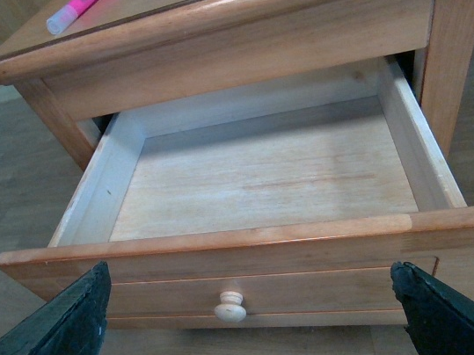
Prompt: What's the approach distance from the fingertips to the knob at pixel (230, 307)? (Unit: centimeters) Number only.
Response: 11.2

Prompt: The knob at pixel (230, 307) - up or down from the tool axis in the wrist image?
Response: down

